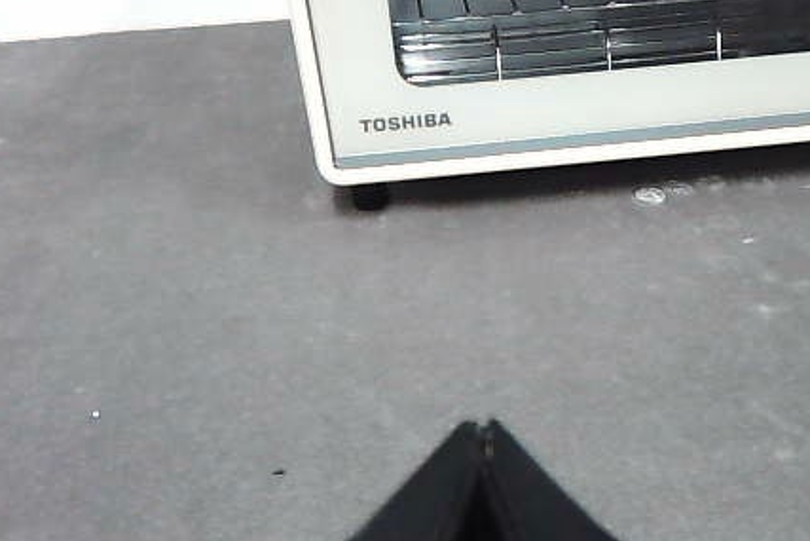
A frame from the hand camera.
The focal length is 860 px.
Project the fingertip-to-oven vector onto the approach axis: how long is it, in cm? Close to 29.4 cm.
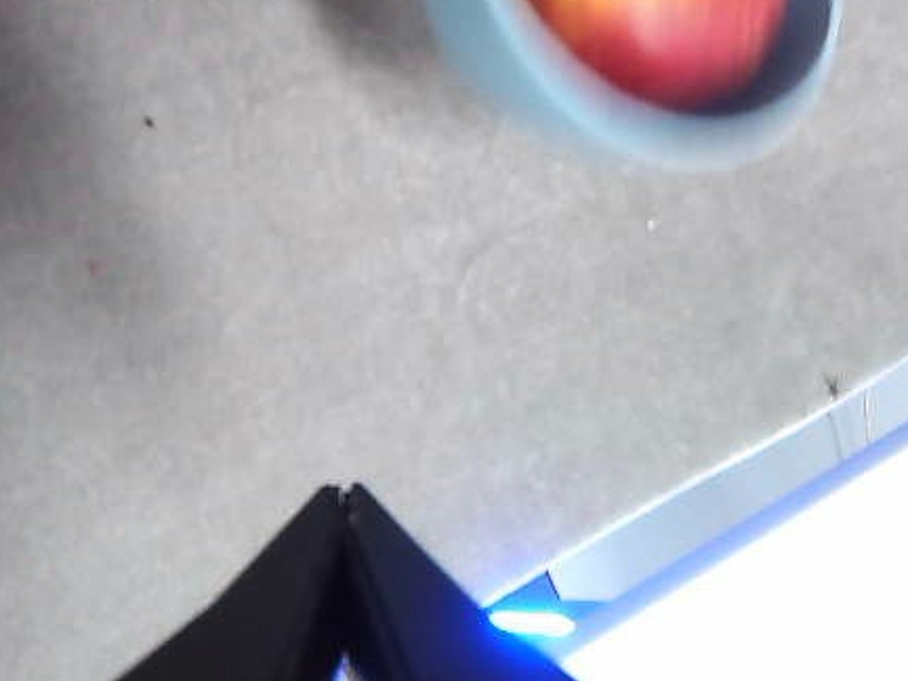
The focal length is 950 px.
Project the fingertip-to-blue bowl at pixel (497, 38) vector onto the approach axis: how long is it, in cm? Close to 16.8 cm.
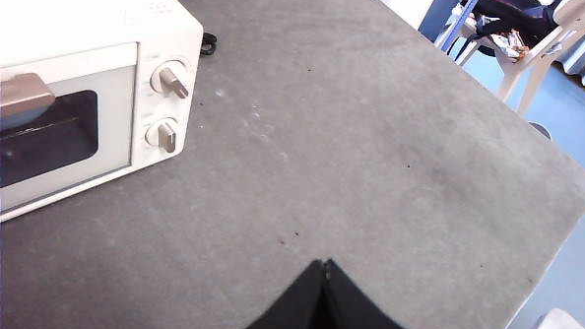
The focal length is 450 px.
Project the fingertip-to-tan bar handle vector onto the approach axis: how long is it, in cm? Close to 21.0 cm.
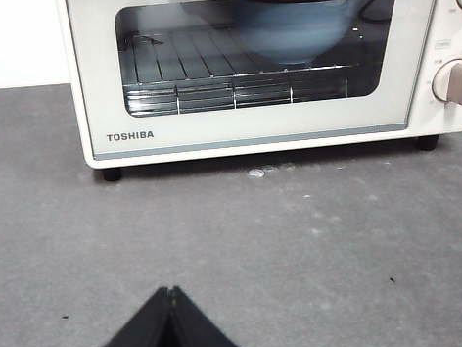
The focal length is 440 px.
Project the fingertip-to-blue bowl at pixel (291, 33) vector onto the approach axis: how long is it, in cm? Close to 28.1 cm.
